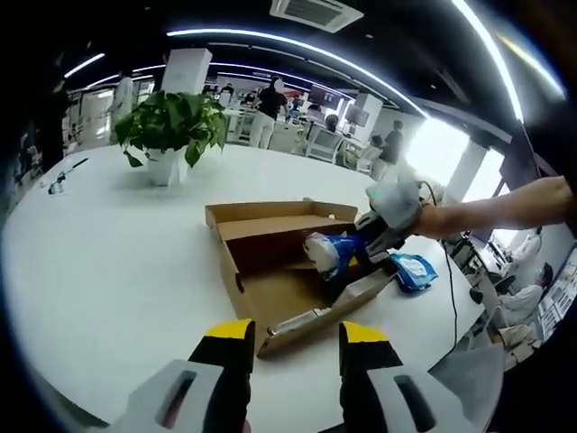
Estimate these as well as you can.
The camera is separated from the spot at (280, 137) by 108 in.
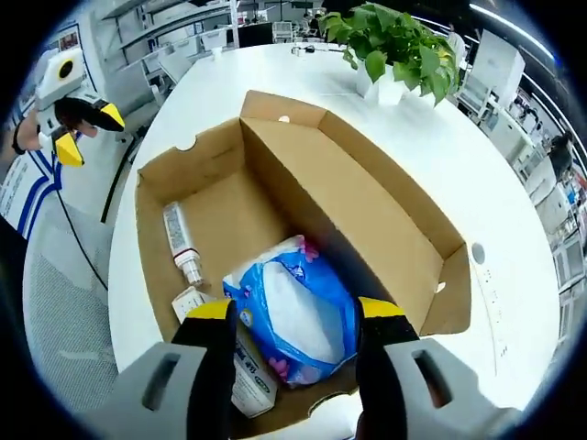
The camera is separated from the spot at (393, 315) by 3 in.
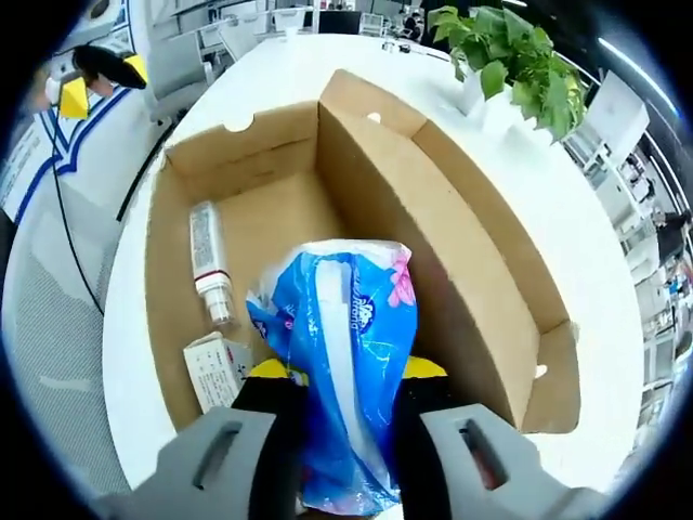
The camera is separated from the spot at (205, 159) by 7 in.
